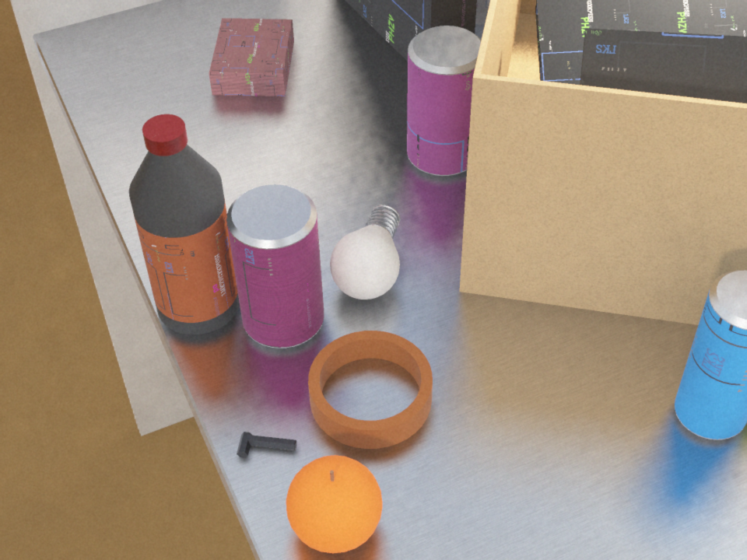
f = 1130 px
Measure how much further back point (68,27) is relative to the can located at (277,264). Around 36.9 centimeters, I think.
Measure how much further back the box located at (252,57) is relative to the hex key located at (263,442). Around 27.4 centimeters, I think.
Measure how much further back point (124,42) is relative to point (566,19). Around 22.6 centimeters, I think.
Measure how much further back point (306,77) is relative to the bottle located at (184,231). Around 30.6 centimeters, I think.
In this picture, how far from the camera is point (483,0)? About 115.5 centimeters from the camera.
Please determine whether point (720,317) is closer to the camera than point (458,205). Yes
